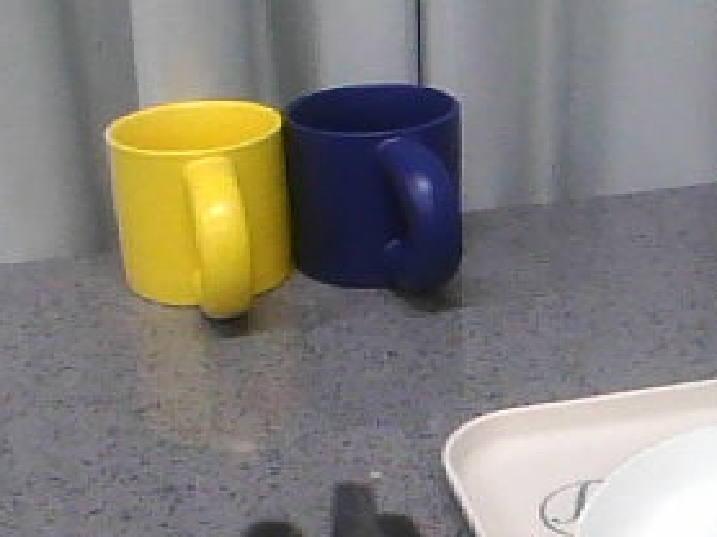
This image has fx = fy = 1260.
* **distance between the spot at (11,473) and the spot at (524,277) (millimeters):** 272
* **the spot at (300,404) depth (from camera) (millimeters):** 527
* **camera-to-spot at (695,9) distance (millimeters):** 698
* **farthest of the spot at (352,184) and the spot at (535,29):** spot at (535,29)
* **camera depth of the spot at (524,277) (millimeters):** 632
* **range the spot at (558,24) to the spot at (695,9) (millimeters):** 73
